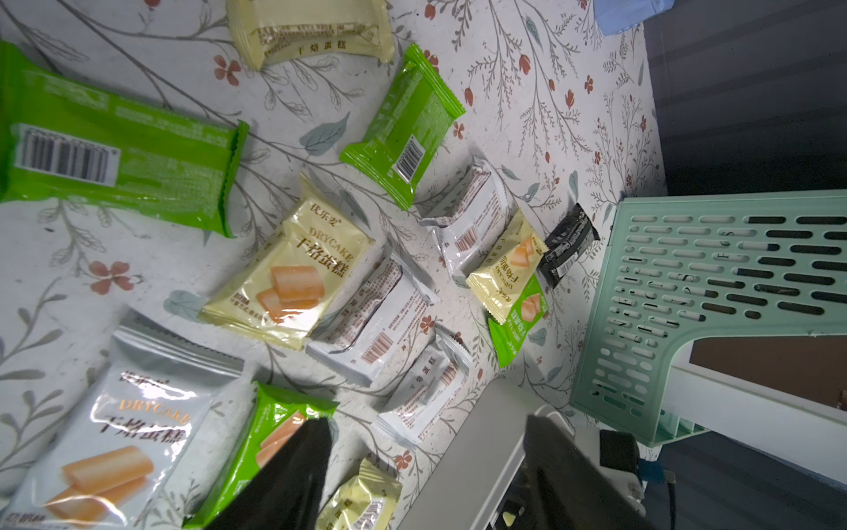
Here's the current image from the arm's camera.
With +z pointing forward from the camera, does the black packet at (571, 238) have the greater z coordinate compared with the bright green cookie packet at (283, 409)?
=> Yes
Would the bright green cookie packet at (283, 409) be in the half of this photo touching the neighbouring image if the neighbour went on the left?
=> Yes
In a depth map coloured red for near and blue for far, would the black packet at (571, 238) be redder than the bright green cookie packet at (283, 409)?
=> No
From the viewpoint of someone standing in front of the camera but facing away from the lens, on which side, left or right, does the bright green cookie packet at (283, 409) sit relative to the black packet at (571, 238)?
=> Left
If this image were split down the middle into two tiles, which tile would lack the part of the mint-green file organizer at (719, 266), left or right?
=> Left
